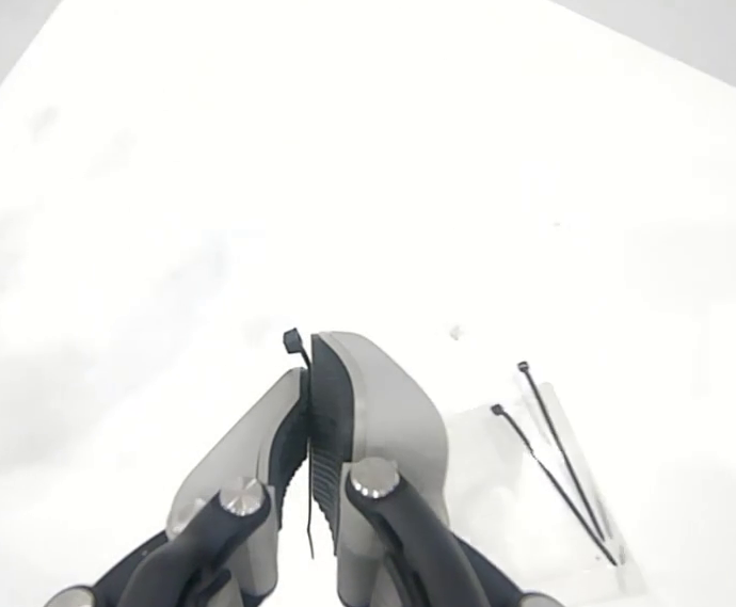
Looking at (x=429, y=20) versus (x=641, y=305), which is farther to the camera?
(x=429, y=20)

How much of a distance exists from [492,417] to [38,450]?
1.123 ft

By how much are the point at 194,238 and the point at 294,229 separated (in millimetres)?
83

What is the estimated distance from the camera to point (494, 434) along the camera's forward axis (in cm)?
26.1

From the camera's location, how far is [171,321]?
338 millimetres

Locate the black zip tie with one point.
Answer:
(294,344)

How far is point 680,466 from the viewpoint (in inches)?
9.34

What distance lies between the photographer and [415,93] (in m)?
0.339

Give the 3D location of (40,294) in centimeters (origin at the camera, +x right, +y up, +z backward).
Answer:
(-28.5, 0.7, -38.1)

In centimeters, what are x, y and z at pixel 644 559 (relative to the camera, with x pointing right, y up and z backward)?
(12.8, -12.2, -22.8)

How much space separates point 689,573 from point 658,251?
0.509ft

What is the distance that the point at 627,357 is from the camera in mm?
258

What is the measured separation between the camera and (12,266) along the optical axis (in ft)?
1.306

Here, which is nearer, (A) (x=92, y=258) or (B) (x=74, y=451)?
(B) (x=74, y=451)

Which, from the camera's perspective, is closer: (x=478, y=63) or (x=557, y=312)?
(x=557, y=312)

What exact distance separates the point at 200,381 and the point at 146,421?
0.053 meters

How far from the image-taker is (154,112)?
40.2cm

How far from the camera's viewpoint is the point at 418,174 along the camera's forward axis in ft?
1.053
